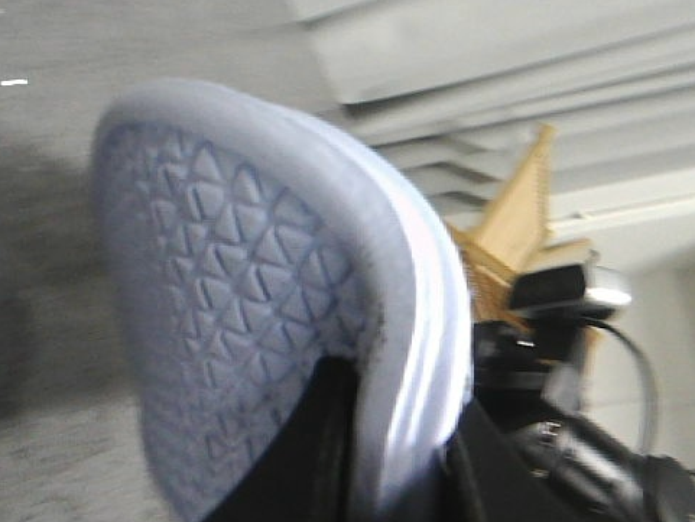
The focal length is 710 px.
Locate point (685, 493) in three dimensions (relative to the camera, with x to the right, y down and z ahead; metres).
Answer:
(0.189, 0.130, 0.400)

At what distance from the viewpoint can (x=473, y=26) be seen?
2.753 ft

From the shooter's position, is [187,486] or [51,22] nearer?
[187,486]

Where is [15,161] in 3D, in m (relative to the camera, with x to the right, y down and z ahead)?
(-0.129, -0.039, 0.285)

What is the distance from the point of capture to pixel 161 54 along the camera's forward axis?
0.43 meters

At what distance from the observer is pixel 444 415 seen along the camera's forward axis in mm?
94

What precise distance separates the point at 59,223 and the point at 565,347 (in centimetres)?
24.9

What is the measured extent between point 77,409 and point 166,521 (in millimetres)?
86

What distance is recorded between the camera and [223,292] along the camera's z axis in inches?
5.25

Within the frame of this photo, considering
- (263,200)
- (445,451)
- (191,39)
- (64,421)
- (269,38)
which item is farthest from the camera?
(269,38)

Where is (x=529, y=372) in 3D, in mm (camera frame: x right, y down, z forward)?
(86, 52, 336)

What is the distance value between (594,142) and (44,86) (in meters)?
1.02

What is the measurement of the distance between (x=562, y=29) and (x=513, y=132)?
0.27 metres

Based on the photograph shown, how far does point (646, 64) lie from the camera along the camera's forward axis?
3.101 feet

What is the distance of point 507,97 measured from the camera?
1.00 metres

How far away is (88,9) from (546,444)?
31.3 centimetres

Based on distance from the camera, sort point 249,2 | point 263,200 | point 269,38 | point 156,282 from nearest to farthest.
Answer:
1. point 263,200
2. point 156,282
3. point 249,2
4. point 269,38

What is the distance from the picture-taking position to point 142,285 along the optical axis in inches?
6.17

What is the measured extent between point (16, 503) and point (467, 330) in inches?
8.76

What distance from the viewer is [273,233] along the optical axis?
0.12 metres

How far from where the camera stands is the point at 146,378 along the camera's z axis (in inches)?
6.59

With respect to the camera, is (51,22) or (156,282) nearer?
(156,282)

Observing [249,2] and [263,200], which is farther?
[249,2]
